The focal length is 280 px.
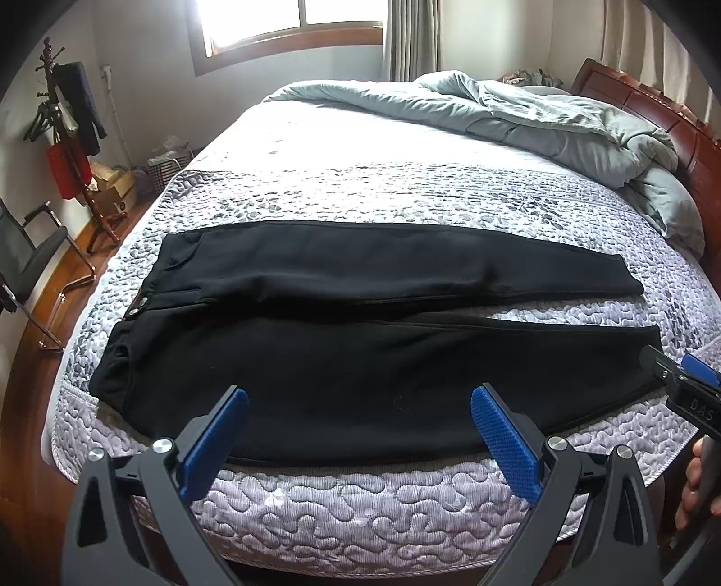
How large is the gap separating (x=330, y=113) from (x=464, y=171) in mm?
698

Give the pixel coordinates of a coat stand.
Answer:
(68, 149)

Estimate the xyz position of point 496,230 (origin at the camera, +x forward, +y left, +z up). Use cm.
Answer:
(42.8, -23.8, 13.4)

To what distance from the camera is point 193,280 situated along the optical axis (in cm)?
34.8

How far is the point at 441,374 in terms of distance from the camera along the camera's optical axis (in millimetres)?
277

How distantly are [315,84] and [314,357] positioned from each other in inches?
52.59

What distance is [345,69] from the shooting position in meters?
1.352

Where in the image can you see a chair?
(32, 262)

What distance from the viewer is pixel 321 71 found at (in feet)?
4.461

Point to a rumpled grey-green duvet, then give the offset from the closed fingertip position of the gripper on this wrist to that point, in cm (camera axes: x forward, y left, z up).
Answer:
(541, 117), offset (49.7, -62.1, 68.2)

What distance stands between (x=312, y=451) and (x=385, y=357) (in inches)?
4.81

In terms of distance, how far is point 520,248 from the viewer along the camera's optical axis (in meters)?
0.387

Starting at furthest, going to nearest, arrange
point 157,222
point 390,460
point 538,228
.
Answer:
point 157,222 > point 538,228 > point 390,460

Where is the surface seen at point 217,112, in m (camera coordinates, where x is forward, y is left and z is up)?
(1.476, 1.057, 1.448)

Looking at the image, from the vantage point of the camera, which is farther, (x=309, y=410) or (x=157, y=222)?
(x=157, y=222)

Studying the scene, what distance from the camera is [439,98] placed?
832 millimetres

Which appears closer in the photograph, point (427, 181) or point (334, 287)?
point (334, 287)

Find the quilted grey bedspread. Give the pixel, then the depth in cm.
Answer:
(361, 510), 20.0 cm

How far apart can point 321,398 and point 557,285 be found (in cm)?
36.4

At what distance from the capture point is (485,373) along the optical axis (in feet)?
0.902

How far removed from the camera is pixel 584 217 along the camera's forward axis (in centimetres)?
46.9
